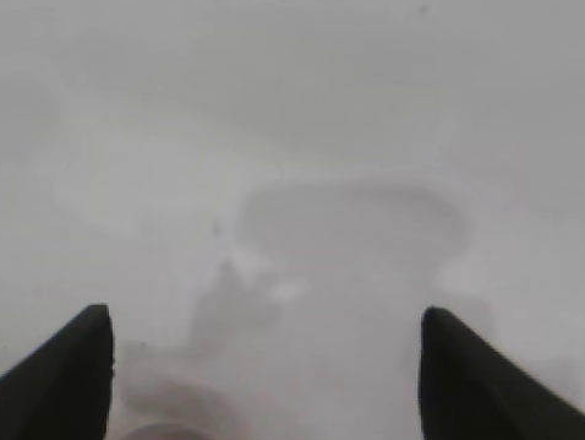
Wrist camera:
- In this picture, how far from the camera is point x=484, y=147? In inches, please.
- 9.0 inches
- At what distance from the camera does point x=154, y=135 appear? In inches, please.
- 9.5 inches
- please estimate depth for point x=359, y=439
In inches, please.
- 8.7 inches
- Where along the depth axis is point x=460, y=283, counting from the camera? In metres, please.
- 0.223 metres
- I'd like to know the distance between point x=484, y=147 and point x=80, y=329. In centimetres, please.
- 16.6 centimetres
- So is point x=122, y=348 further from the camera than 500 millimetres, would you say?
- No
